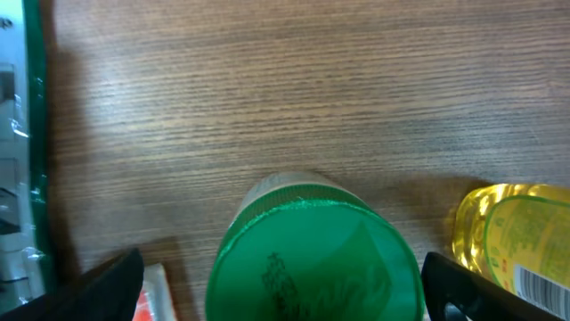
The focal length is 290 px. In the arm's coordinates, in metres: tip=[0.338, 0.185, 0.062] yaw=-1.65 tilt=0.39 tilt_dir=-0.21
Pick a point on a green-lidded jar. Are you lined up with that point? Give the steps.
Green-lidded jar: at (306, 236)
Spot straight below the gripper: (281, 266)
Error right in the picture ≈ 0.006 m
Error up in the picture ≈ 0.016 m
Picture right, in the arm's axes = (cos(yaw), sin(yaw)) = (cos(-1.65), sin(-1.65)) = (-0.079, -0.997)
Picture up, in the arm's axes = (-sin(yaw), cos(yaw)) = (0.997, -0.079)
Move = error right · picture right + error up · picture up = 0.006 · (-0.079, -0.997) + 0.016 · (0.997, -0.079) = (0.015, -0.007) m
Target = tip + move = (0.338, 0.185) + (0.015, -0.007) = (0.353, 0.178) m
Distance to move = √(0.015² + (-0.007)²) = 0.017 m
Lined up (within 0.02 m)? 0.017 < 0.02, so yes
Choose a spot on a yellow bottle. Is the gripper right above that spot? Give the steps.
Yellow bottle: at (510, 240)
Spot straight below the gripper: (281, 266)
Error right in the picture ≈ 0.108 m
Error up in the picture ≈ -0.003 m
Picture right, in the arm's axes = (cos(yaw), sin(yaw)) = (cos(-1.65), sin(-1.65)) = (-0.079, -0.997)
Picture up, in the arm's axes = (-sin(yaw), cos(yaw)) = (0.997, -0.079)
Move = error right · picture right + error up · picture up = 0.108 · (-0.079, -0.997) + (-0.003) · (0.997, -0.079) = (-0.012, -0.107) m
Target = tip + move = (0.338, 0.185) + (-0.012, -0.107) = (0.326, 0.078) m
Distance to move = √((-0.012)² + (-0.107)²) = 0.108 m
Lined up (within 0.02 m)? 0.108 ≥ 0.02, so no
